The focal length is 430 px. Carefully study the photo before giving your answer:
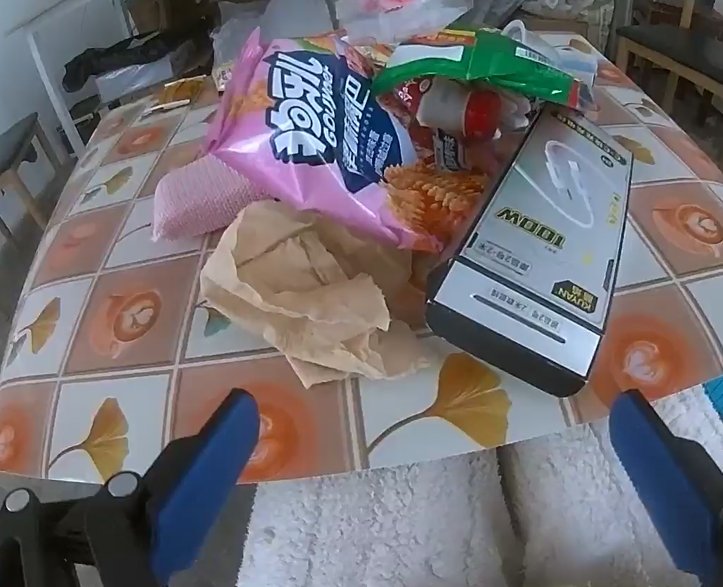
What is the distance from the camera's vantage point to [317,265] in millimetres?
193

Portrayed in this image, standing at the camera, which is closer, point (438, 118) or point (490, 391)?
point (490, 391)

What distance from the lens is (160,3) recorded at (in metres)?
1.38

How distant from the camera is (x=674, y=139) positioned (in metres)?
0.32

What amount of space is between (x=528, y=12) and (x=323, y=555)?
1614mm

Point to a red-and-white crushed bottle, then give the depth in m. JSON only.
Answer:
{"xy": [465, 113], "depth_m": 0.267}

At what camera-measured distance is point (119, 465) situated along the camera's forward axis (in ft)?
0.63

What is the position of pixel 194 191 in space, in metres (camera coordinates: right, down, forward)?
(-0.122, -0.072, 0.293)

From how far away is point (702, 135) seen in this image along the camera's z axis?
1073 mm

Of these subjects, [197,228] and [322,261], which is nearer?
[322,261]

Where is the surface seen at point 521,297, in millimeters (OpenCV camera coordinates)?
(63, 2, 165)

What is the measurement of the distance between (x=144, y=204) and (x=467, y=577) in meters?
0.38

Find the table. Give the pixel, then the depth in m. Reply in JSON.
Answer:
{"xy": [317, 423], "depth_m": 0.196}

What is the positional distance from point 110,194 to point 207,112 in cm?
16.4

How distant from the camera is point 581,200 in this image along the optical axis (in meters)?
0.20

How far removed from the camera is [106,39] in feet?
4.57

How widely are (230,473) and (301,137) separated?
0.13 meters

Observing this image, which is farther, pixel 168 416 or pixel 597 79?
pixel 597 79

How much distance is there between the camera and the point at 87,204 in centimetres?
38.1
